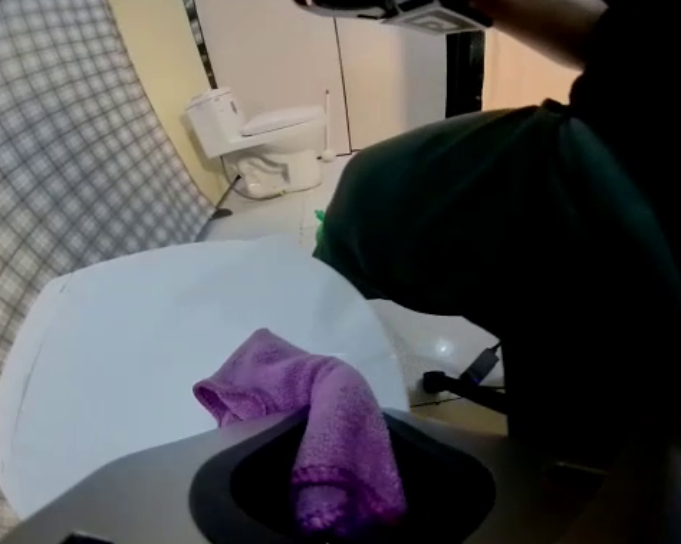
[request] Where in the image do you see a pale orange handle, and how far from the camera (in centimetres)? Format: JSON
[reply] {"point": null, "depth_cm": null}
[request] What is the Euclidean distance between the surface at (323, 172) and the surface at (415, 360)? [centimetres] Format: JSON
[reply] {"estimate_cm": 135.2}
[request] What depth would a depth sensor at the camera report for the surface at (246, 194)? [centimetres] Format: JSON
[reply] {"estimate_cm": 134.1}
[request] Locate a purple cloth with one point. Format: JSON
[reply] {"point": [325, 434]}
